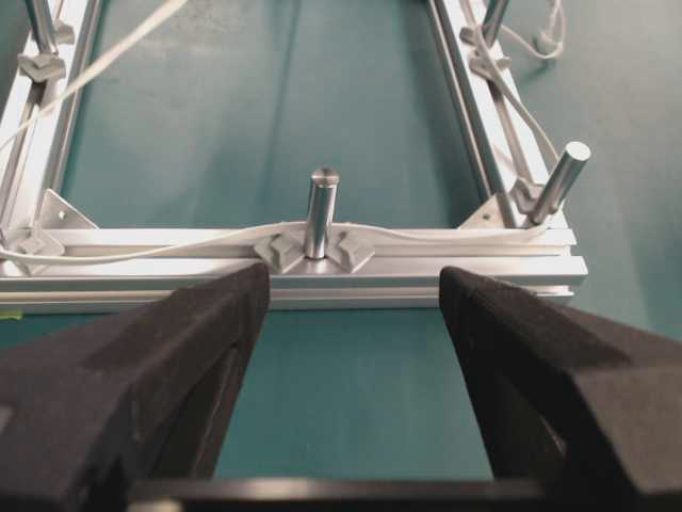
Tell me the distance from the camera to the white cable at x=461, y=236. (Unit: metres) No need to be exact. Around 0.34 m.
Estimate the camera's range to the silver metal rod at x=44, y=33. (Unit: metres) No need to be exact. The depth is 0.39 m.
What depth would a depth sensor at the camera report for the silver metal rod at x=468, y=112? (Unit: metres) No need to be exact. That's 0.44 m.
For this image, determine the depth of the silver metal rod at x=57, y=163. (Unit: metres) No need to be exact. That's 0.37 m.
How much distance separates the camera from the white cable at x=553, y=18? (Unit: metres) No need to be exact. Somewhere near 0.54 m.
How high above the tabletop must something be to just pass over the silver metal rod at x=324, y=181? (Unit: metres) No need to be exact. Its top is 0.08 m up.
